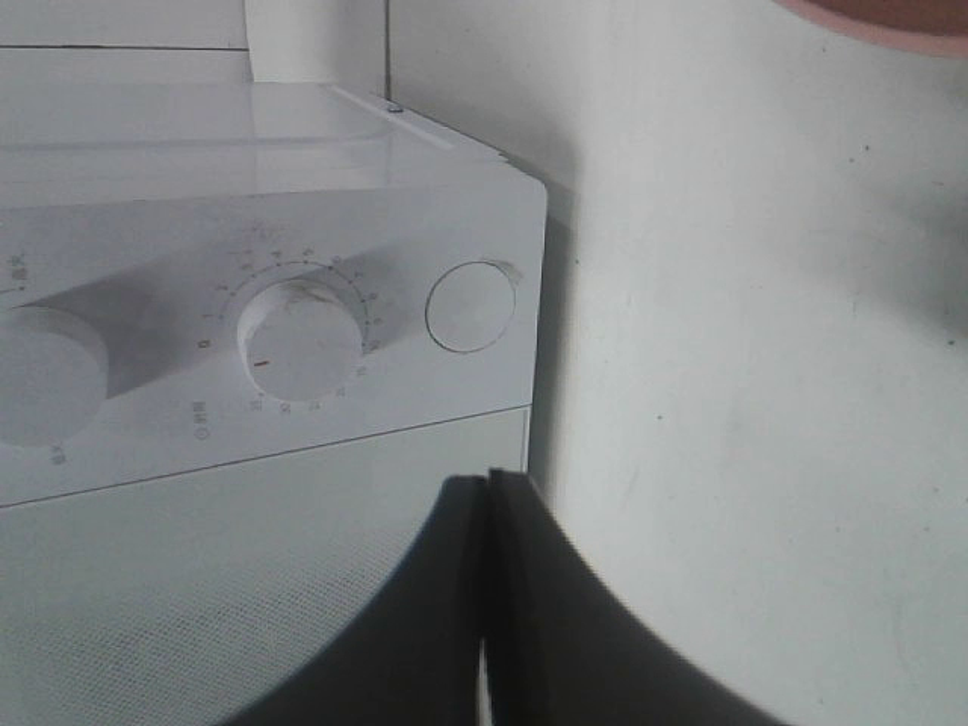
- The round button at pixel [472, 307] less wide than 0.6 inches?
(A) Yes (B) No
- (B)
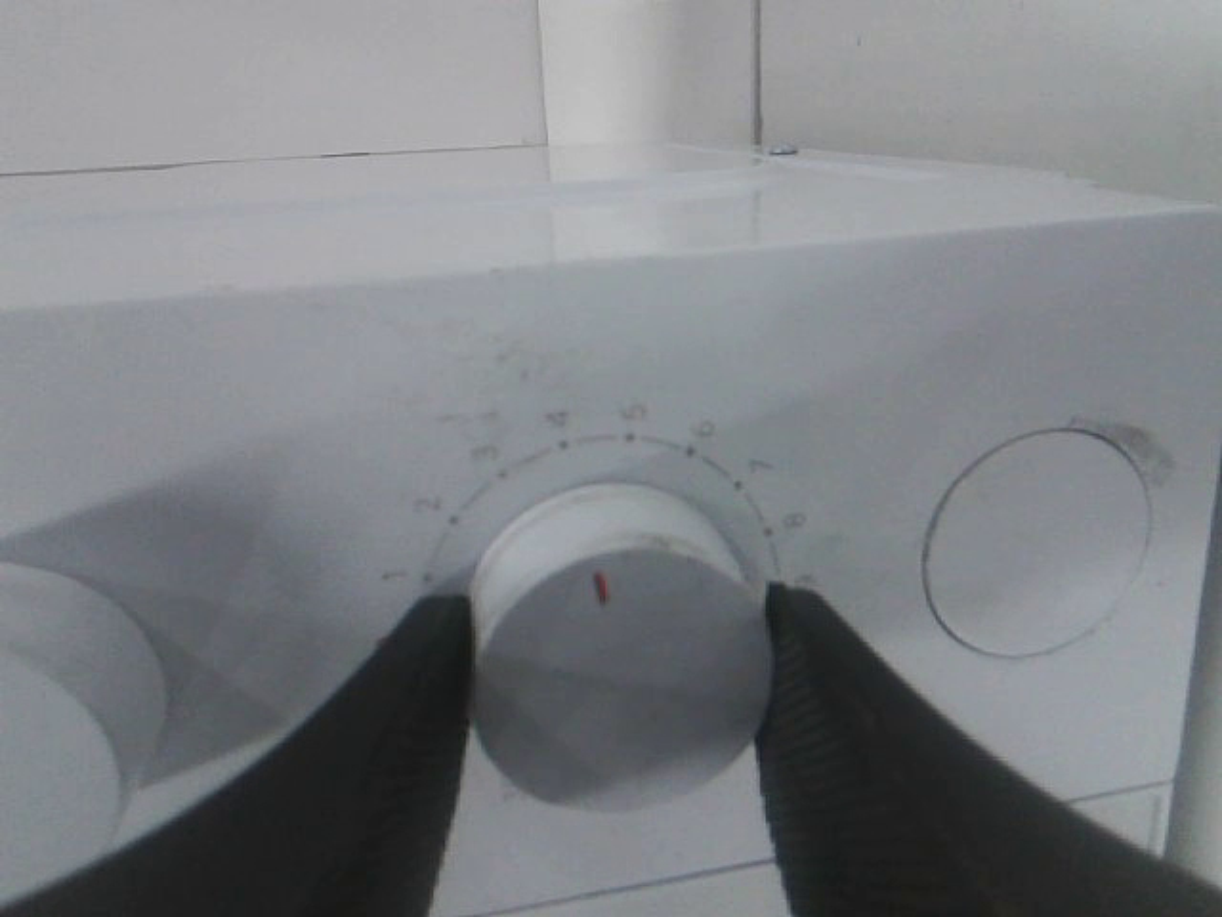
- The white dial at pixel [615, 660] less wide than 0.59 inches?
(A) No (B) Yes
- (A)
